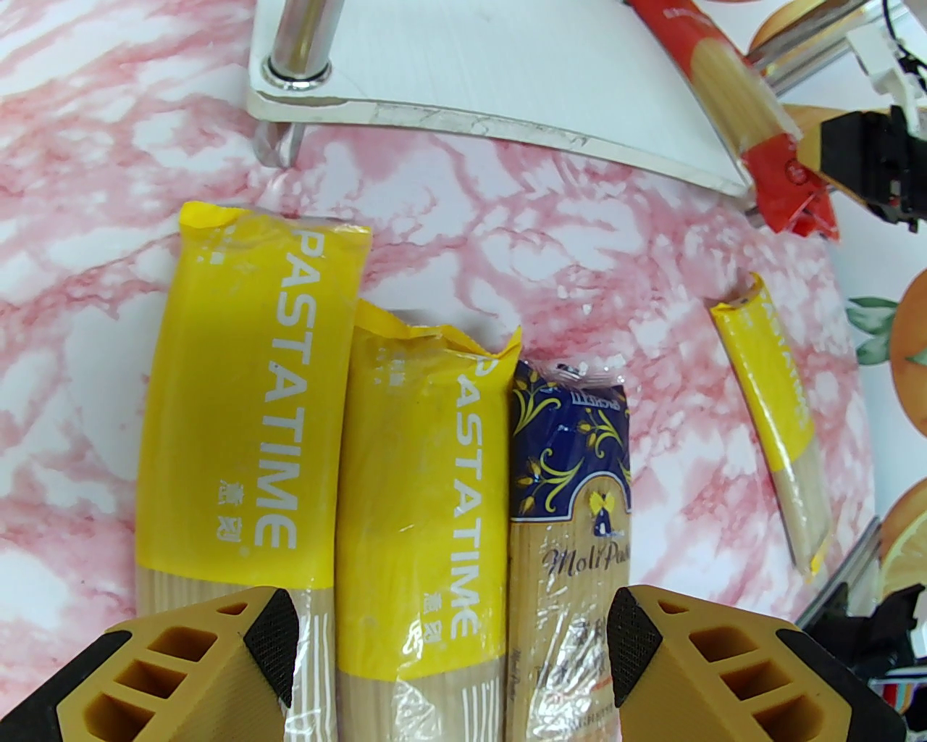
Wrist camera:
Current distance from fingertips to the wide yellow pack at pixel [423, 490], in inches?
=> 3.8 in.
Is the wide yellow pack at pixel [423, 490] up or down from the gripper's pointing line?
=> Down.
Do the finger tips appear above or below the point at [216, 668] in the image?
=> Above.
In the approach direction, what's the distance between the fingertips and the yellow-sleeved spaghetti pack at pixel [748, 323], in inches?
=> 9.5 in.
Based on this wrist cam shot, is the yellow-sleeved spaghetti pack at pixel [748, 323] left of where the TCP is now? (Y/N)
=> N.
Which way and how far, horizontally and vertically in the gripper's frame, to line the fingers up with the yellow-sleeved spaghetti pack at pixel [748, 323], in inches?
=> 9.9 in to the right; 1.3 in down.
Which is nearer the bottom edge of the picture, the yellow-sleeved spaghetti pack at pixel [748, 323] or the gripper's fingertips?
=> The gripper's fingertips.
